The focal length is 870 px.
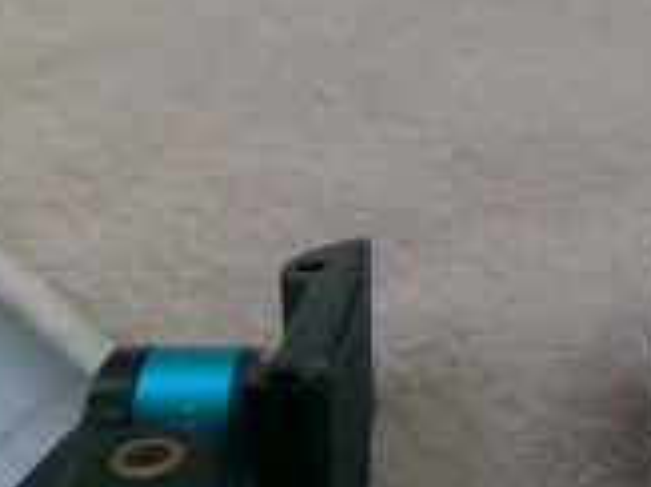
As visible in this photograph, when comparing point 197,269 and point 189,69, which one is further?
point 189,69

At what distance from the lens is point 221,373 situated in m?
0.082

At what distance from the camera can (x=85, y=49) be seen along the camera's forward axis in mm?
165

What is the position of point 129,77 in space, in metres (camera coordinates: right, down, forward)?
(-0.034, -0.029, 0.161)

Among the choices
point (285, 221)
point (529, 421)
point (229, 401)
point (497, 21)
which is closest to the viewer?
point (229, 401)

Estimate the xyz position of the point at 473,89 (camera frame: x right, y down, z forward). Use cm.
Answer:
(2.7, -2.8, 15.6)

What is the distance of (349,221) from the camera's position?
0.142 m

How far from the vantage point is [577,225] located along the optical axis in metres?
0.139

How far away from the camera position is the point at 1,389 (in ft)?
0.421

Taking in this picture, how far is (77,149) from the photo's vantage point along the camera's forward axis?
15.2 cm

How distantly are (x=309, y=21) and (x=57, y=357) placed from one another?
0.078 meters

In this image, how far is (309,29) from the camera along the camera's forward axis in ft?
0.545

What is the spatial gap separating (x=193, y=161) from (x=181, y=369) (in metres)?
0.072

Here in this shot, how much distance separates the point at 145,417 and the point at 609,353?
0.243 feet

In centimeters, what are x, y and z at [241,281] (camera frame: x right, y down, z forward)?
(-1.2, 0.6, 13.6)

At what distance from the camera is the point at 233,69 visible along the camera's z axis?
16.1 centimetres

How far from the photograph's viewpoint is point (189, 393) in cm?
8.1

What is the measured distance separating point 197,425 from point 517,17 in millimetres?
116

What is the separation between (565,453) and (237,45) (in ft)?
0.310

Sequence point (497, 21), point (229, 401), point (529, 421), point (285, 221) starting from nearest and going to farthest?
point (229, 401) → point (529, 421) → point (285, 221) → point (497, 21)

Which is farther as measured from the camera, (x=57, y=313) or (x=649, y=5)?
(x=649, y=5)

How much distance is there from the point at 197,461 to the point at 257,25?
11.4 centimetres

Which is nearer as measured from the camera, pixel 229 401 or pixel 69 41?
pixel 229 401
